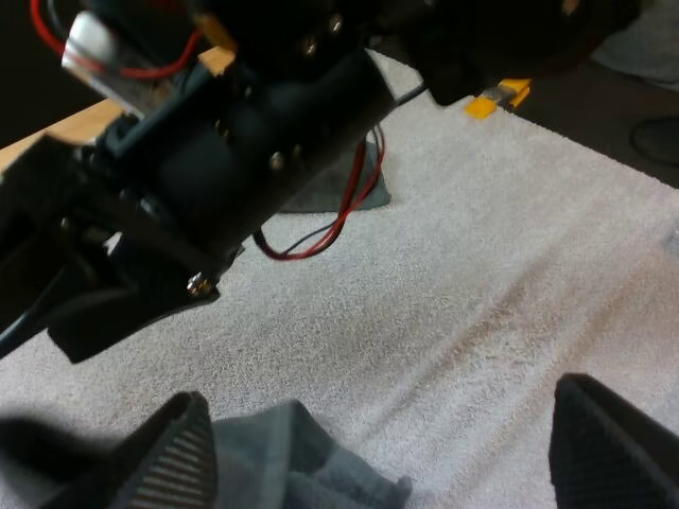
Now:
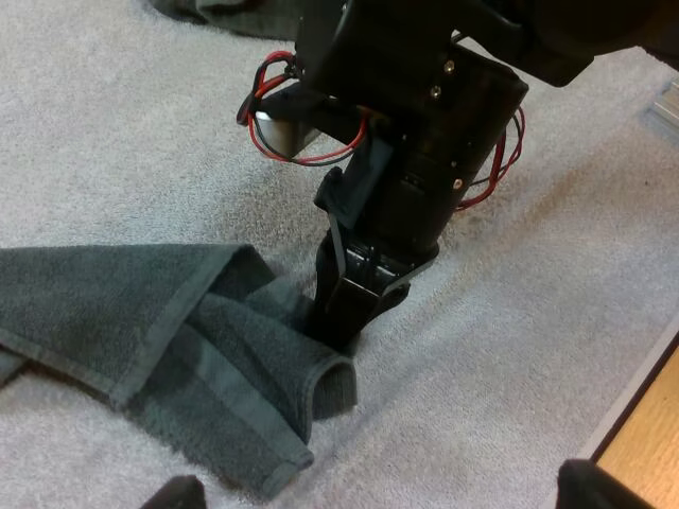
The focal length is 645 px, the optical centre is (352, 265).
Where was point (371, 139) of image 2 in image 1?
moved
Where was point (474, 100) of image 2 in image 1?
moved
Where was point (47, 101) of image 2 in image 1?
hidden
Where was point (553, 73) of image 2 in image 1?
moved
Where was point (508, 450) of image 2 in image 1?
out of view
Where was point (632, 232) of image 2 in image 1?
[676, 361]
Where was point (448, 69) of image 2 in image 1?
moved
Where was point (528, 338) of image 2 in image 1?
hidden
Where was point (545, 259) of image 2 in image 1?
hidden
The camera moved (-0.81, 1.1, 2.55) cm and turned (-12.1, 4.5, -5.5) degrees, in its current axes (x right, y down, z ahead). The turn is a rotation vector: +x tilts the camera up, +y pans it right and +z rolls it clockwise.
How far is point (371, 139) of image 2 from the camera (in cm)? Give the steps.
Match in image 1: it moved, so can't triangulate
Estimated depth ≈ 27.9 cm
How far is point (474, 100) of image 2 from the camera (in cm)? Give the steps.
Match in image 1: it moved, so can't triangulate
Estimated depth ≈ 25.2 cm
